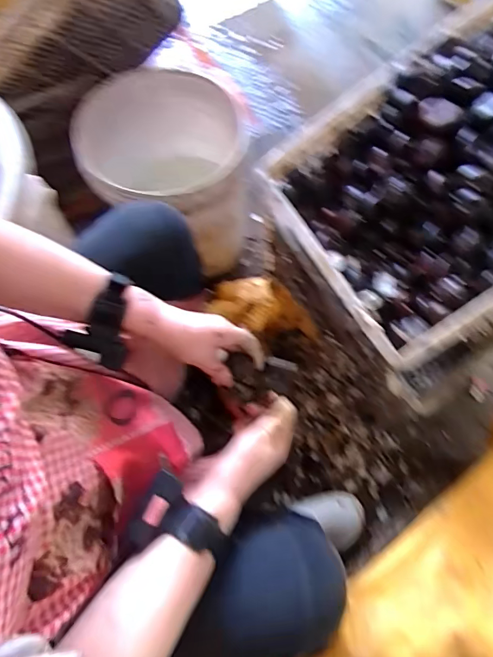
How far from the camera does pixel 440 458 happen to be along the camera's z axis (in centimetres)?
89.5

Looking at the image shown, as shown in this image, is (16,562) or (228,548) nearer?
(16,562)

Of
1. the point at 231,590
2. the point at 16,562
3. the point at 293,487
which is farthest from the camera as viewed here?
the point at 293,487

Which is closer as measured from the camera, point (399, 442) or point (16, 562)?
point (16, 562)

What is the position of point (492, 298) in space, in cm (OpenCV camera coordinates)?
(30.5, -3.7, 46.1)

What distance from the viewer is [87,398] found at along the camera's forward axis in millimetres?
467

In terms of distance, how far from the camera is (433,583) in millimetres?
517

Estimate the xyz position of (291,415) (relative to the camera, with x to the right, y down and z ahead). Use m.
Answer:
(0.061, 0.108, 0.501)

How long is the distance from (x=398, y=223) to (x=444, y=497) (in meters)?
0.407

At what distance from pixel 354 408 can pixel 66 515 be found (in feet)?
2.056

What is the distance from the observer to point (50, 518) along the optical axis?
1.214ft

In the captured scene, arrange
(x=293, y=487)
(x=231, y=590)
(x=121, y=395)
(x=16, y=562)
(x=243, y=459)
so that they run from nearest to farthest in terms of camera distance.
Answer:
(x=16, y=562) < (x=231, y=590) < (x=243, y=459) < (x=121, y=395) < (x=293, y=487)

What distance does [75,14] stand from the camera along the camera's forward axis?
80.2 cm

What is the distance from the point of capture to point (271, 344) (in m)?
0.937

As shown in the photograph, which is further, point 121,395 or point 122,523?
point 121,395

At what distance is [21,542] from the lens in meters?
0.289

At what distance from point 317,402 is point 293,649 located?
0.475 m

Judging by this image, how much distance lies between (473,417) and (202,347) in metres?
0.763

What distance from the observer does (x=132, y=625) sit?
36.4 centimetres

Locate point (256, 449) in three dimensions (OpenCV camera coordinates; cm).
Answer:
(1.6, 13.9, 46.9)

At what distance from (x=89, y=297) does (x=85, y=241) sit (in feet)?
0.613

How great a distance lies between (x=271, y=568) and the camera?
1.385 ft

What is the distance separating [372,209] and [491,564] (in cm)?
51.5
